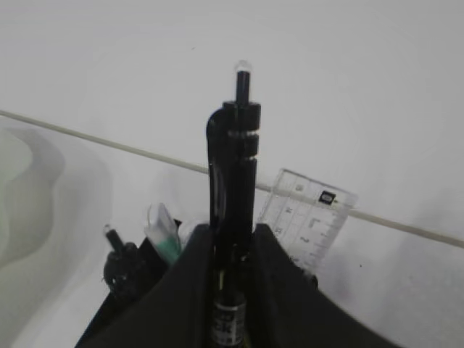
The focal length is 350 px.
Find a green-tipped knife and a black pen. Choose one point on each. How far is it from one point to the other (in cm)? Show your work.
Green-tipped knife: pixel (163, 233), depth ≈ 14.5 cm
Black pen: pixel (233, 159), depth ≈ 10.8 cm
Difference in the image plane ≈ 4.1 cm
Depth difference = 14.5 − 10.8 = 3.7 cm
Straight-line distance = √(difference in the image plane² + depth difference²) = √(4.1² + 3.7²) = 5.5 cm
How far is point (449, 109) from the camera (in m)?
0.33
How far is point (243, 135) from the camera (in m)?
0.11
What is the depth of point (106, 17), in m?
0.46
